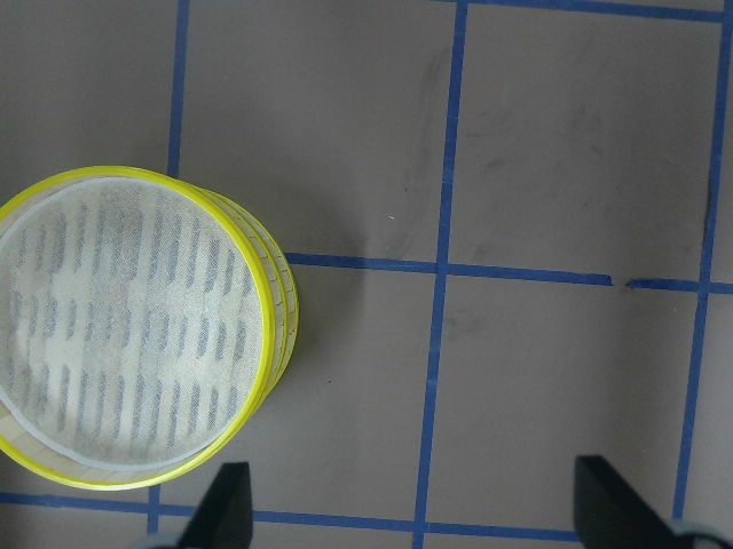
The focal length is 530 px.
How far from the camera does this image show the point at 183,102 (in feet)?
1.524

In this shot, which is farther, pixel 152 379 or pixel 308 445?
pixel 308 445

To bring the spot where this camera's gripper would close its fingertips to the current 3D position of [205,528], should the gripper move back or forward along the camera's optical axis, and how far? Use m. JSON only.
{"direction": "back", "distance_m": 0.048}

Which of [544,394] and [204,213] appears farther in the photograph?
[544,394]

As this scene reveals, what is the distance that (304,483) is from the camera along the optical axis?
0.485 m

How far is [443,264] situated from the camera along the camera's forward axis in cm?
47.4

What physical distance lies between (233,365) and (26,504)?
0.281m

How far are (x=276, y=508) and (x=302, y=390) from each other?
0.113m

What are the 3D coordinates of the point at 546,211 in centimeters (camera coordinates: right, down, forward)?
(15.5, -5.3, 47.2)

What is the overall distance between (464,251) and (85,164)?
1.133 ft

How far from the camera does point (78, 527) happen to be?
1.601ft

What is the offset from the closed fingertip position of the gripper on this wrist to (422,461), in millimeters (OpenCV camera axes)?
(34, 115, 325)

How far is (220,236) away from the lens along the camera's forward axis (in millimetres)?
383

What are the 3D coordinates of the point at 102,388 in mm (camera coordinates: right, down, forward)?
(-201, 87, 391)

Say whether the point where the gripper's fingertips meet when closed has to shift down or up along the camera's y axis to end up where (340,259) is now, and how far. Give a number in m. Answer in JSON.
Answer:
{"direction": "up", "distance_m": 0.071}

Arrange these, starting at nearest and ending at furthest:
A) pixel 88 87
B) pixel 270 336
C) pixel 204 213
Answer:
pixel 270 336, pixel 204 213, pixel 88 87

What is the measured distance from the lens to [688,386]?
48.1cm

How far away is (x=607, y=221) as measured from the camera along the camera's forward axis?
472 mm

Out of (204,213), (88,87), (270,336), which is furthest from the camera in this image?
(88,87)

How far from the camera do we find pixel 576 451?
485 mm

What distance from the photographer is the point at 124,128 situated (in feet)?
1.528

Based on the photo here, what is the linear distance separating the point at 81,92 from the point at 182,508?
0.386 metres

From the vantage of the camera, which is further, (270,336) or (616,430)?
(616,430)

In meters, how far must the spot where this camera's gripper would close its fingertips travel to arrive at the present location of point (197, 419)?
0.275

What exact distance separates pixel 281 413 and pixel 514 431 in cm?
21.4

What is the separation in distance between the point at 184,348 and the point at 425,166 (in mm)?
251

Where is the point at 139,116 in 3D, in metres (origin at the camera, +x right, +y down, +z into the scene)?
(-0.206, -0.137, 0.465)
